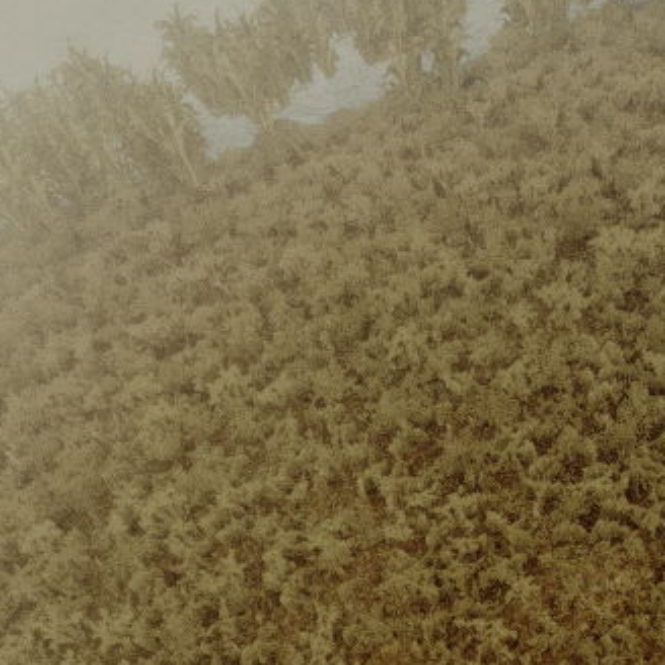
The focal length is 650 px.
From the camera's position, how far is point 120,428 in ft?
31.4

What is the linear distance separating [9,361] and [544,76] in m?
10.2

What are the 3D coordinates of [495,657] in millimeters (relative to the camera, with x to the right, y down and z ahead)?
(1680, 3330, 6282)

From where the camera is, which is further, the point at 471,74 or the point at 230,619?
the point at 471,74

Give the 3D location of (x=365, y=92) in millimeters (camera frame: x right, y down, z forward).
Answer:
(760, -4881, 13675)

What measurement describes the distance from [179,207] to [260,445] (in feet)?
17.9

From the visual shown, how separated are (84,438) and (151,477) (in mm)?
1251

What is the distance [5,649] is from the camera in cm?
726

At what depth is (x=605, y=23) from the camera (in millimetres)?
12694

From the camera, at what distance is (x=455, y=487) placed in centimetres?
757

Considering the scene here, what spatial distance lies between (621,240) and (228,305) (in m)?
5.89

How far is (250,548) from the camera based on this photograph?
782cm

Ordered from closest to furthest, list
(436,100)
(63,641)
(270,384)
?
(63,641) < (270,384) < (436,100)

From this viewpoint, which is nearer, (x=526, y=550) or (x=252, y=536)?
(x=526, y=550)

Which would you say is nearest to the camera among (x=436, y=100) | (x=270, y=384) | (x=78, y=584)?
(x=78, y=584)

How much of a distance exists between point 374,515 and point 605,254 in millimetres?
4752

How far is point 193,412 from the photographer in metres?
8.74

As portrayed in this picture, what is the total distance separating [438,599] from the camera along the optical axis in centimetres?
680

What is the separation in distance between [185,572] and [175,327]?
3711 mm

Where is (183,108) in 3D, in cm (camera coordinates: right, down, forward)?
(-259, -397, 1225)

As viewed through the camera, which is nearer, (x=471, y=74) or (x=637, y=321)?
(x=637, y=321)

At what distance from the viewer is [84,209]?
1274cm

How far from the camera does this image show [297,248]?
10080mm
